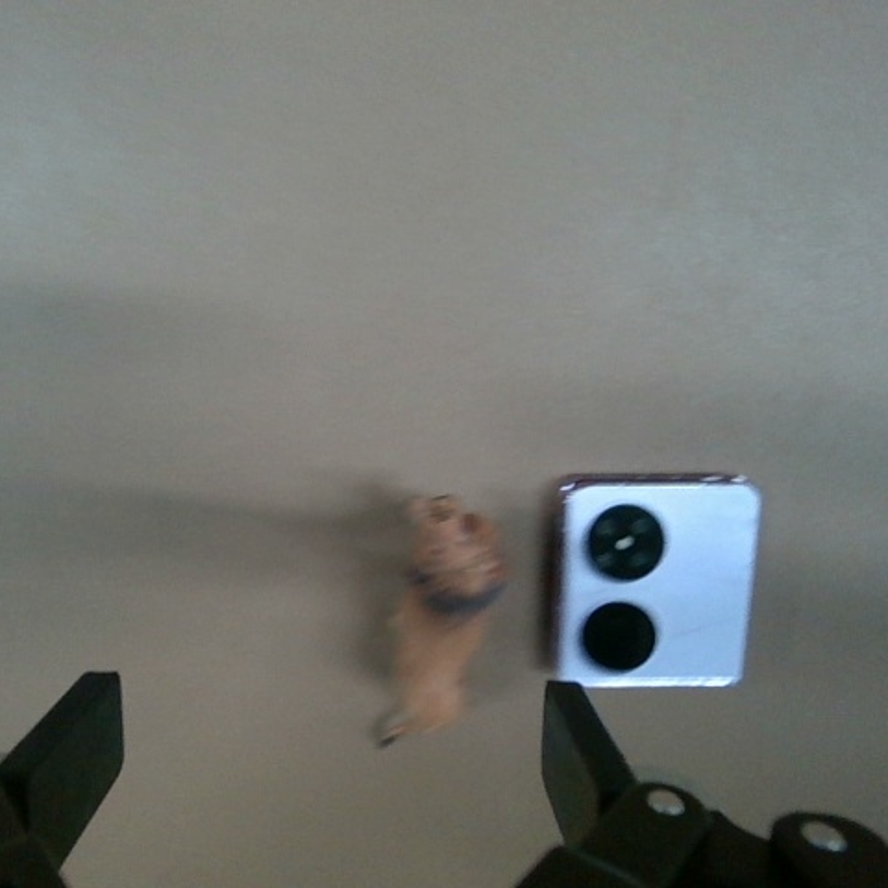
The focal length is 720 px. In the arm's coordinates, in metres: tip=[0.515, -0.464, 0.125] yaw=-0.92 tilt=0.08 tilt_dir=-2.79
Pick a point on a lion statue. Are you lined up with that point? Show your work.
Lion statue: at (443, 611)
Where the gripper would land: (361, 553)
Error right in the image: about 0.030 m
Error up in the image: about -0.007 m
Image right, in the arm's axes = (cos(yaw), sin(yaw)) = (cos(-0.92), sin(-0.92)) = (0.606, -0.796)
Image up, in the arm's axes = (-sin(yaw), cos(yaw)) = (0.796, 0.606)
Move = error right * image right + error up * image up = 0.030 * (0.606, -0.796) + (-0.007) * (0.796, 0.606) = (0.013, -0.028) m
New position = tip + move = (0.515, -0.464) + (0.013, -0.028) = (0.528, -0.492) m
Length of the move = sqrt(0.013^2 + (-0.028)^2) = 0.031 m
Lined up (within 0.02 m)? 0.031 >= 0.02, so no
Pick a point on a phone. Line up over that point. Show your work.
Phone: at (655, 579)
Where the gripper would land: (361, 553)
Error right in the image: about 0.112 m
Error up in the image: about -0.006 m
Image right, in the arm's axes = (cos(yaw), sin(yaw)) = (cos(-0.92), sin(-0.92)) = (0.606, -0.796)
Image up, in the arm's axes = (-sin(yaw), cos(yaw)) = (0.796, 0.606)
Move = error right * image right + error up * image up = 0.112 * (0.606, -0.796) + (-0.006) * (0.796, 0.606) = (0.063, -0.093) m
New position = tip + move = (0.515, -0.464) + (0.063, -0.093) = (0.578, -0.557) m
Length of the move = sqrt(0.063^2 + (-0.093)^2) = 0.112 m
Lined up before the move (within 0.02 m)? 0.112 >= 0.02, so no
